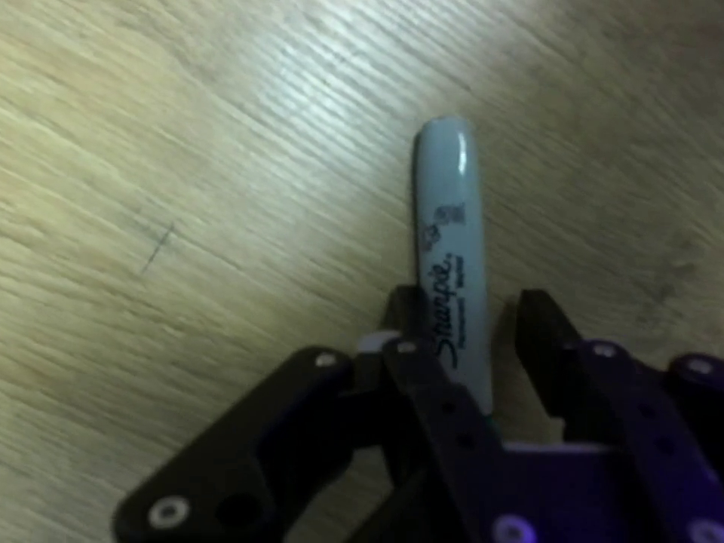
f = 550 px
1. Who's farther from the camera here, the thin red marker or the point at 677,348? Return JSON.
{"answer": null}
2. depth of the point at 409,262
Use cm. Round it. Return JSON.
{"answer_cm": 17}
